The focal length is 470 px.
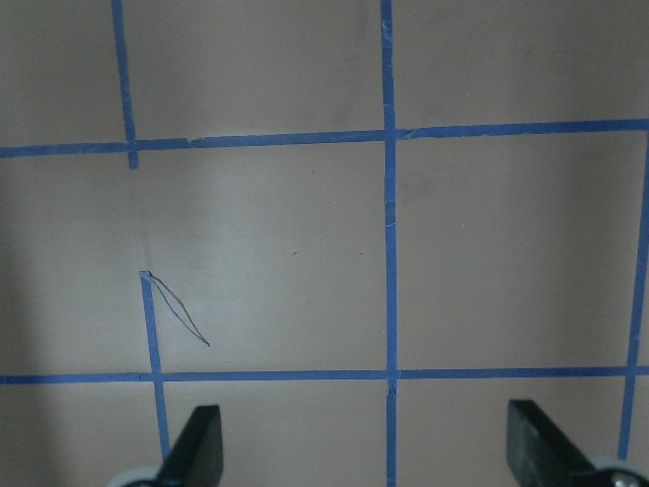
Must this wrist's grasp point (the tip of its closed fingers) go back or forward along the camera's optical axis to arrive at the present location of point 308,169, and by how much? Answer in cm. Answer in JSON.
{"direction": "forward", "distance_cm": 28.8}

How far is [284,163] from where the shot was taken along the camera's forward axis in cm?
44.8

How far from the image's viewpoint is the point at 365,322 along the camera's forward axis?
1.561 ft

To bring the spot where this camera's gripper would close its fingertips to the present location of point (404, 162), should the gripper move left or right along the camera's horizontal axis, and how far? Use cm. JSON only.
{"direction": "right", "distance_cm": 6.1}

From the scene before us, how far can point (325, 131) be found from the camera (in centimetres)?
44.1

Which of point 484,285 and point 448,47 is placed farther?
point 484,285

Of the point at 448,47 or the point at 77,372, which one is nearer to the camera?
the point at 448,47

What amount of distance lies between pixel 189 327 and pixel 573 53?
1.466ft

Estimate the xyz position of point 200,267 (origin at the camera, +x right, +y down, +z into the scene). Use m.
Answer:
(-0.127, 0.024, 0.473)

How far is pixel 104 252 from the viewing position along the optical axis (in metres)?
0.474

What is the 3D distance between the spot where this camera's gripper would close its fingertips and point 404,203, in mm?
312

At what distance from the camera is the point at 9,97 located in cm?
44.8

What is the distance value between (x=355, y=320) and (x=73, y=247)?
0.293 meters

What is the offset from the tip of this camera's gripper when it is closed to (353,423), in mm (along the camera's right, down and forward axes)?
(17, 133, 338)

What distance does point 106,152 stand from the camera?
0.454 m

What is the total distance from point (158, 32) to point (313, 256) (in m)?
0.251

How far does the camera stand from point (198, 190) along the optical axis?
0.457 m

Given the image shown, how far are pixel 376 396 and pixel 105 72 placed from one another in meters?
0.413

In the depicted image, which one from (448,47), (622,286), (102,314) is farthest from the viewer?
(102,314)

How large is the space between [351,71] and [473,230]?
0.616 feet

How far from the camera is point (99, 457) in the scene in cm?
52.2

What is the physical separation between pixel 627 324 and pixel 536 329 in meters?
0.088

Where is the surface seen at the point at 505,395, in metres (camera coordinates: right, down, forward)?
(0.183, 0.156, 0.484)

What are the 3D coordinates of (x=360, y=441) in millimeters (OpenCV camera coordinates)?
(36, 211, 502)

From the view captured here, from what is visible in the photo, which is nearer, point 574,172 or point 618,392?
point 574,172

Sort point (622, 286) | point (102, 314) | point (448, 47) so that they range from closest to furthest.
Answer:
1. point (448, 47)
2. point (622, 286)
3. point (102, 314)

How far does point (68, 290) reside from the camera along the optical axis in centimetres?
48.4
